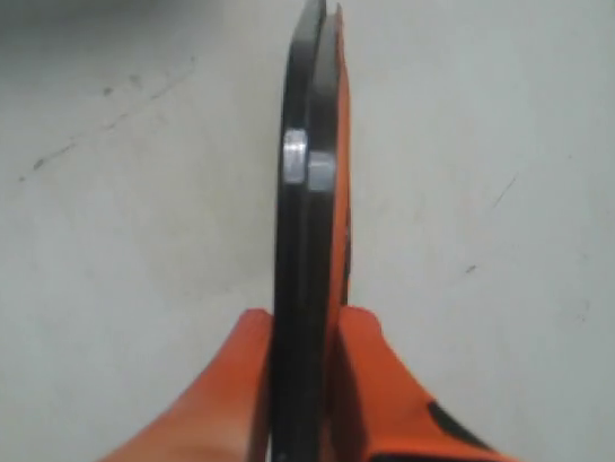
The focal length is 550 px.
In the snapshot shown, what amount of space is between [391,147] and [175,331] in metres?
0.168

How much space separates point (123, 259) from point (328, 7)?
18.0cm

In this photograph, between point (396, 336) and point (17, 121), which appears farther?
point (396, 336)

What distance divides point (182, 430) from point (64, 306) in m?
0.238

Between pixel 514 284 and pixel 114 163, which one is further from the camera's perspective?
pixel 514 284

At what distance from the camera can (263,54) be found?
305 mm

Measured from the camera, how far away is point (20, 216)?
10.65 inches

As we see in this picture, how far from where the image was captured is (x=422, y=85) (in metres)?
0.346

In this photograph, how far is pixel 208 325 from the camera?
1.042 ft

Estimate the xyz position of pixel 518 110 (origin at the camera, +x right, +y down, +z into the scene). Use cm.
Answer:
(14.4, -8.2, 37.7)

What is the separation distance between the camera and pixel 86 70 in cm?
27.2

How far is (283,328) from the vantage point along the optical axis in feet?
0.318

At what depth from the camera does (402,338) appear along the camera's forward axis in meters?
0.371

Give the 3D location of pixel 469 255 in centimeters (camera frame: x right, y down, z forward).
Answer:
(11.1, 1.7, 38.1)

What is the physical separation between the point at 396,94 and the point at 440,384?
19.9 centimetres

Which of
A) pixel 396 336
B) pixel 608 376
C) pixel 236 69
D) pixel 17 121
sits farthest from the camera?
pixel 608 376

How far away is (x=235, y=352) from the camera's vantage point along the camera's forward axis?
9.5cm

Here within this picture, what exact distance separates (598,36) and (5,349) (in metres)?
0.422

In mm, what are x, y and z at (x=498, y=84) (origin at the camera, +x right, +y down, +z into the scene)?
(127, -98, 368)

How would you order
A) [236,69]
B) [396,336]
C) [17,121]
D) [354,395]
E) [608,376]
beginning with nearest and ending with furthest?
1. [354,395]
2. [17,121]
3. [236,69]
4. [396,336]
5. [608,376]

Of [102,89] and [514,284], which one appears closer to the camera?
[102,89]

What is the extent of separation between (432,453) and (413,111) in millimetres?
300

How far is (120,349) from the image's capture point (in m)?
0.301
